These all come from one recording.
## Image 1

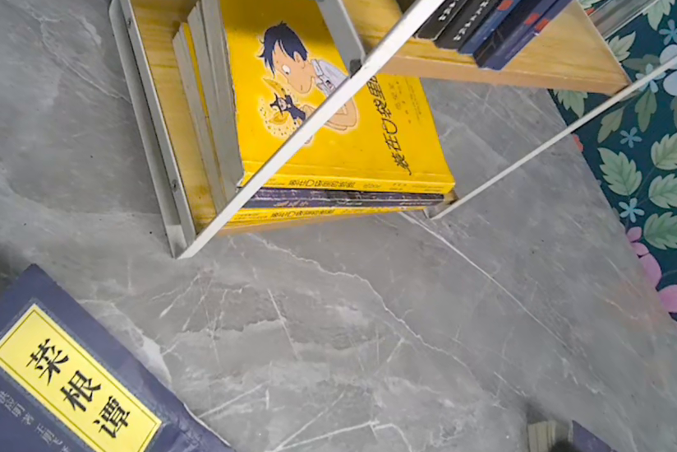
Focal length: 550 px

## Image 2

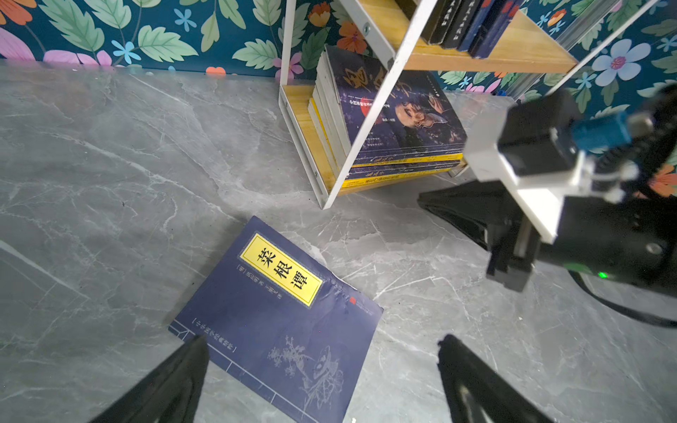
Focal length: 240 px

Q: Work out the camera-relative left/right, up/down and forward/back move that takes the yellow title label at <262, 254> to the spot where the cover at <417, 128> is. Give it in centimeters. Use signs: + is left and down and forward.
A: [-20.0, -15.5, 6.9]
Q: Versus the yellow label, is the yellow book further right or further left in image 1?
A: right
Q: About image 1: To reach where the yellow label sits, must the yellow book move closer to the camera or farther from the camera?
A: closer
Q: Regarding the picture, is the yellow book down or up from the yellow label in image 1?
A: up
